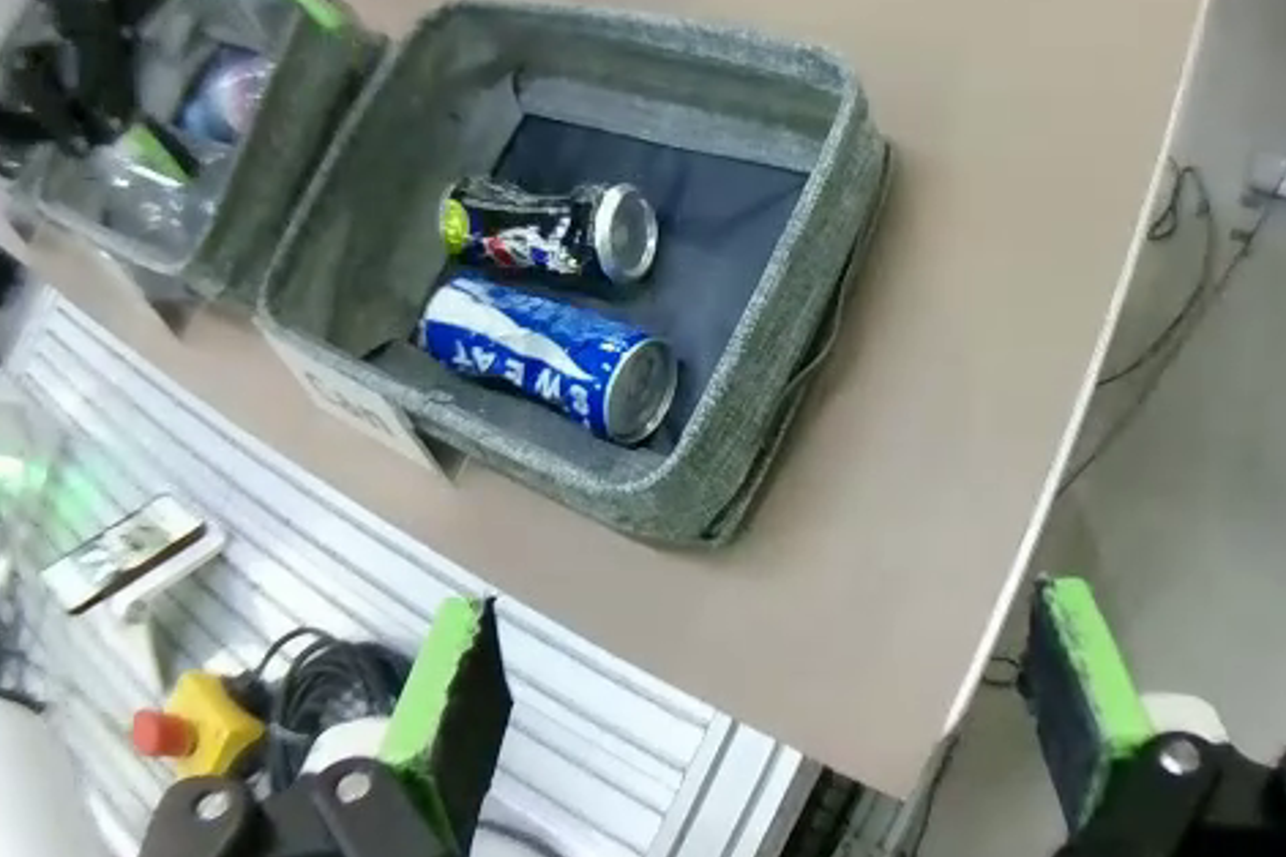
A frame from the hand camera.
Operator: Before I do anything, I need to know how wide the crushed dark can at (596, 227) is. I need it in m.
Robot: Probably around 0.039m.
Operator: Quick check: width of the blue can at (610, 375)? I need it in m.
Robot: The blue can at (610, 375): about 0.048m.
